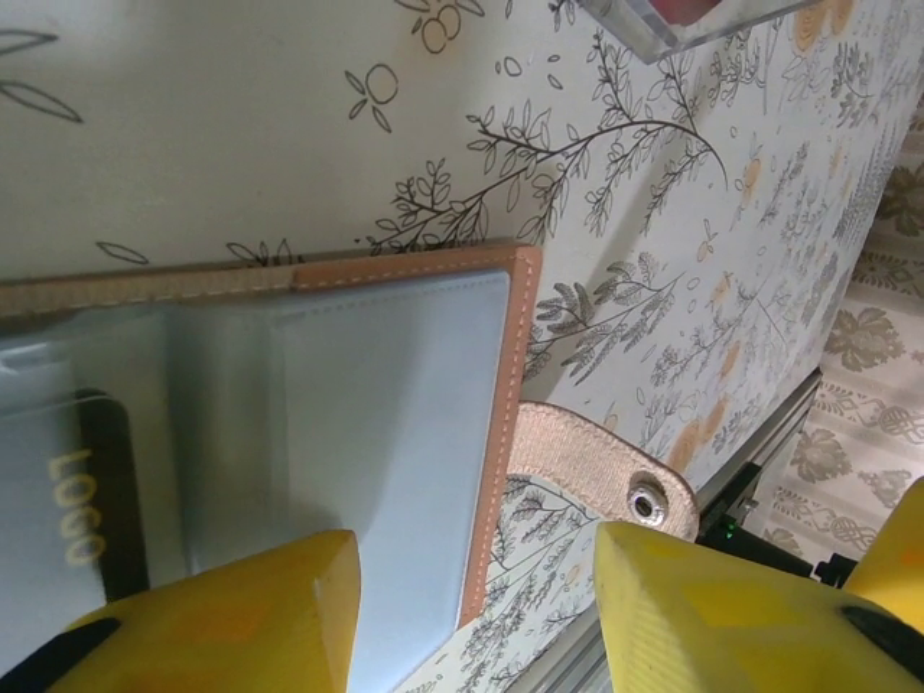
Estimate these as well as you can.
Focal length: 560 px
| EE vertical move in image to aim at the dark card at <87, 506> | Up |
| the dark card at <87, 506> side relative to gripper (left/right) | Left |
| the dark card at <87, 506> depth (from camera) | 6.3 centimetres |
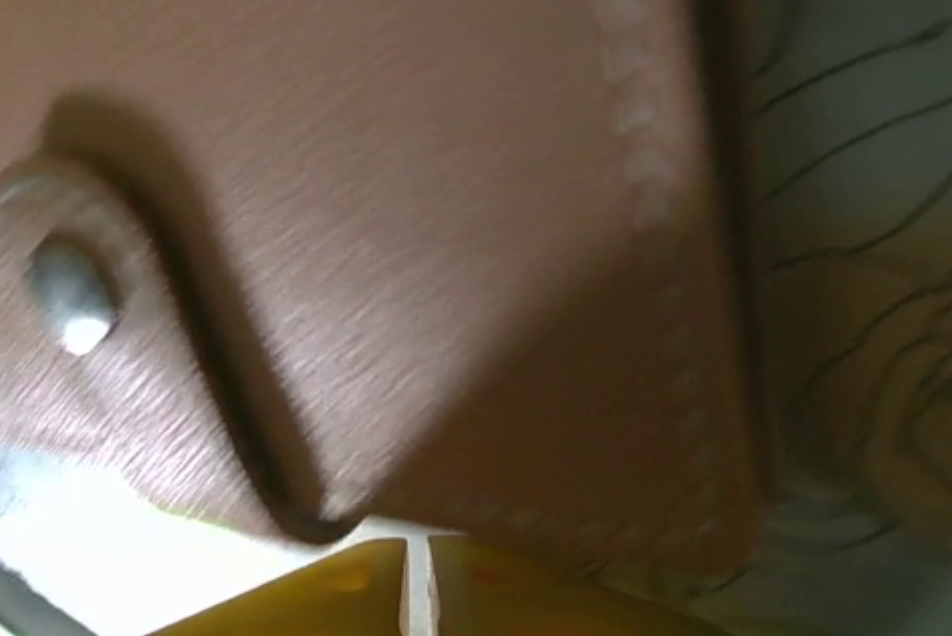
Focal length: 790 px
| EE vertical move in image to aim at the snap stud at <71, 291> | Up |
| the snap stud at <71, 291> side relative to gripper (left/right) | Left |
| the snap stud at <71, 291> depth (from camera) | 8.2 centimetres |
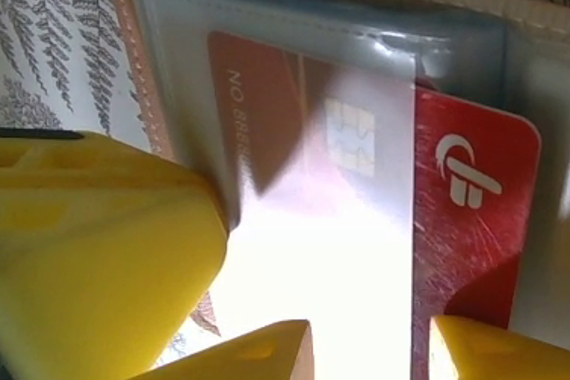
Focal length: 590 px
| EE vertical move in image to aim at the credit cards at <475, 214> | Up |
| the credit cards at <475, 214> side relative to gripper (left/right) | Right |
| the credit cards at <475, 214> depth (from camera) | 8.0 centimetres |
